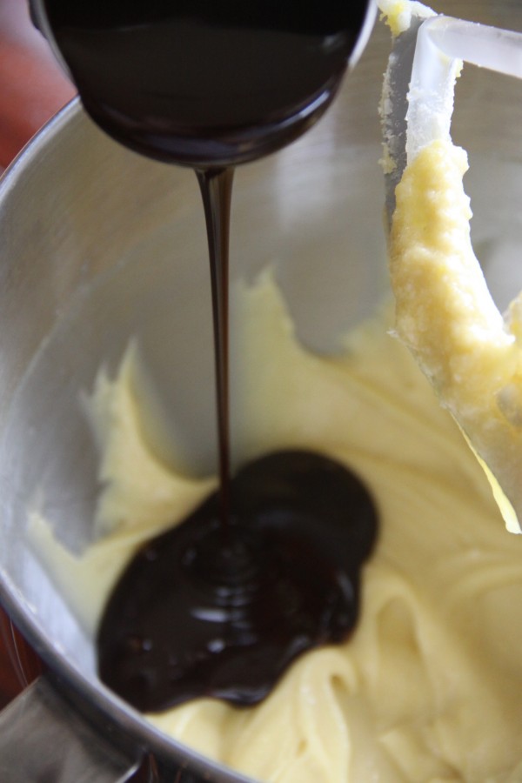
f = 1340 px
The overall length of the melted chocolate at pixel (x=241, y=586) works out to 11.0 cm.
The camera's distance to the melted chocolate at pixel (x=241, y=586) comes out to 45.9 cm.
